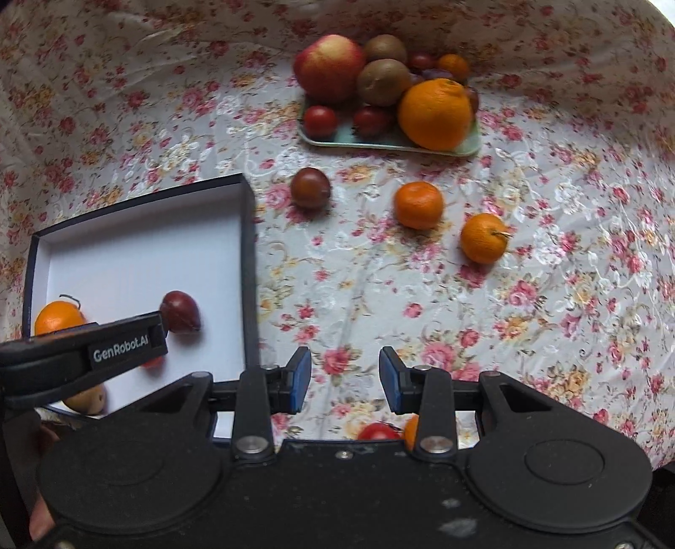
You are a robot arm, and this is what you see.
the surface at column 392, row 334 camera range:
24 cm.
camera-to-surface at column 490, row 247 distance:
23 cm.
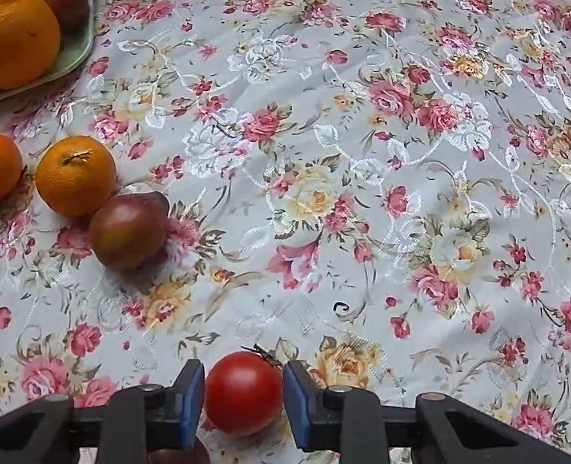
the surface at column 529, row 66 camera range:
27 cm.
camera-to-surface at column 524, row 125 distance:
24 cm.
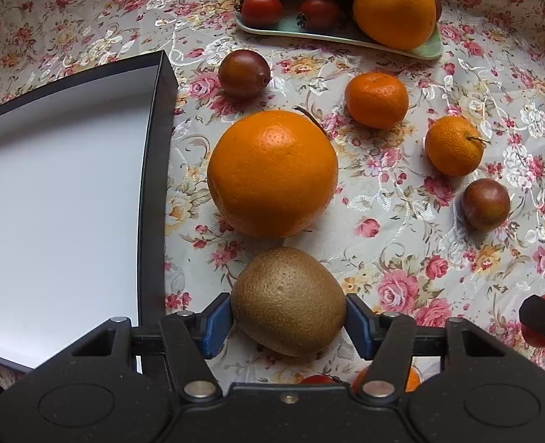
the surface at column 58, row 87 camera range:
18 cm.
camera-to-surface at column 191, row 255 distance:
18 cm.
